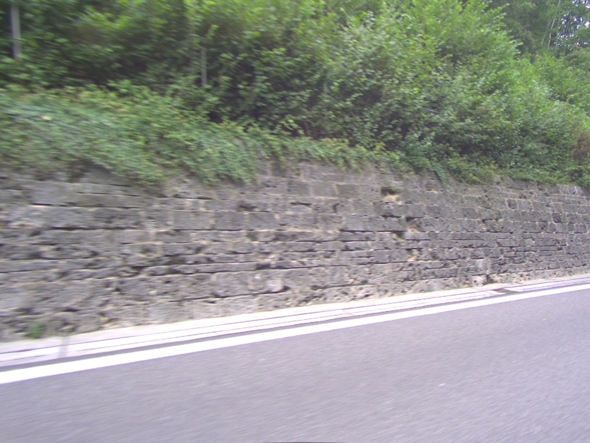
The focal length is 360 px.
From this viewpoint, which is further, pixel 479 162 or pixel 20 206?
pixel 479 162

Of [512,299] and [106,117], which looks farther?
[512,299]

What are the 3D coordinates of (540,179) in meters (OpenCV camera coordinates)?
(7.84, -1.28, 11.37)

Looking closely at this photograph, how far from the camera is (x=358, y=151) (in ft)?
25.3

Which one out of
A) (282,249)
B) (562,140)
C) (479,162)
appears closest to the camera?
(282,249)

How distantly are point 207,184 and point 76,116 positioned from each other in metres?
1.98

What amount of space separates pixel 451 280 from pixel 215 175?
5.72 metres

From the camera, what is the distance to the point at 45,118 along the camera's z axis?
5.05m

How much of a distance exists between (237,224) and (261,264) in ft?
2.49

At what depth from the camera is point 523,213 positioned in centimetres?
1034

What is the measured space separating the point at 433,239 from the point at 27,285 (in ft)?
24.3

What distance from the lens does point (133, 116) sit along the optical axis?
551 centimetres

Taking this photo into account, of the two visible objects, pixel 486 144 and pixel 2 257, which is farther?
pixel 486 144

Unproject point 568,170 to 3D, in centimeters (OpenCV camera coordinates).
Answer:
(1009, -179, 1309)

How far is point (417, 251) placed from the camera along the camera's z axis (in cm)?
792

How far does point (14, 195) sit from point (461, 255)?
8601mm

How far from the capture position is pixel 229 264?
5.76 meters

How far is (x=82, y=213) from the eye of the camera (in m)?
5.03

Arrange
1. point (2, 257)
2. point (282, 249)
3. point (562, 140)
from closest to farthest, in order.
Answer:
point (2, 257), point (282, 249), point (562, 140)

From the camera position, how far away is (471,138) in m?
9.35

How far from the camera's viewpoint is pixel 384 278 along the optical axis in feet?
23.8

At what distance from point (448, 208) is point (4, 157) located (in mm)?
8472

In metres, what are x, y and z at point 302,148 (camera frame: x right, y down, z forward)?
(0.16, -1.36, 7.08)
